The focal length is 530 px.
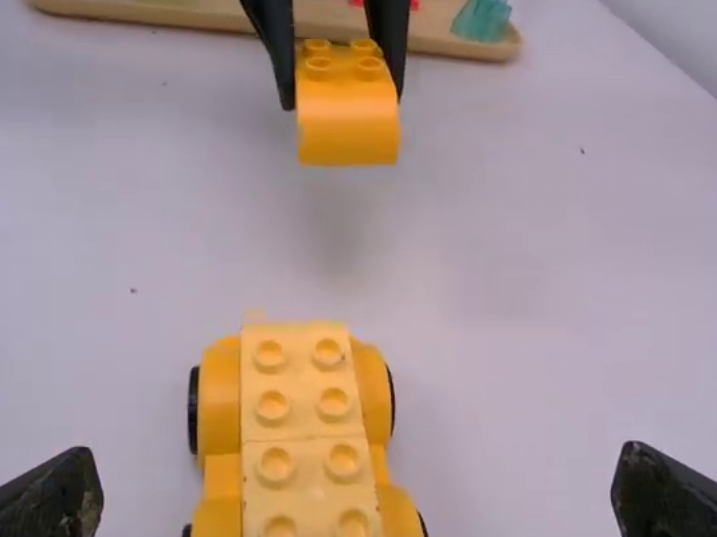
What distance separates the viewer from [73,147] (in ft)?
0.855

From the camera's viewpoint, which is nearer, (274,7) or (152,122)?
(274,7)

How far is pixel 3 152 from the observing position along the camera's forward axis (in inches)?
9.78

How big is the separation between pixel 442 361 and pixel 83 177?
18.4 cm

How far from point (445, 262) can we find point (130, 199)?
5.78 inches

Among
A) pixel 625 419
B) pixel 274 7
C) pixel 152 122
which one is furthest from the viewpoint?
pixel 152 122

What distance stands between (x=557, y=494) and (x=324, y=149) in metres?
0.136

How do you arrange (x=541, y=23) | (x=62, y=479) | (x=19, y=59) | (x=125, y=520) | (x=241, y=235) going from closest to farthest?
(x=62, y=479) → (x=125, y=520) → (x=241, y=235) → (x=19, y=59) → (x=541, y=23)

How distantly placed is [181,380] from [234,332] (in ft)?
0.089

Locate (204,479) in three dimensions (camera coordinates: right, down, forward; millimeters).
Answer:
(-41, 56, 138)

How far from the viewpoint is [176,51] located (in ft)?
1.144

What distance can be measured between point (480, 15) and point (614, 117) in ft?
0.443

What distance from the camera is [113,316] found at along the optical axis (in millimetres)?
193

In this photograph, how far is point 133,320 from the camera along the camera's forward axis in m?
0.193

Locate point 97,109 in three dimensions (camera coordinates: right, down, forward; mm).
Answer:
(-143, -87, 287)

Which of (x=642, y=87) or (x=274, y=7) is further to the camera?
(x=642, y=87)

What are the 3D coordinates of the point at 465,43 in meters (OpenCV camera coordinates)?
(0.082, -0.172, 0.407)

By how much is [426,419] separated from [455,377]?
0.076ft

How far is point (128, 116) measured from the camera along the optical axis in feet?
0.940

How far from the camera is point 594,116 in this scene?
38.7 centimetres

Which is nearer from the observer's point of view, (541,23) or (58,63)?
(58,63)

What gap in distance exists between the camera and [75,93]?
29.5 cm

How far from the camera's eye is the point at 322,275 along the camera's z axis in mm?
226
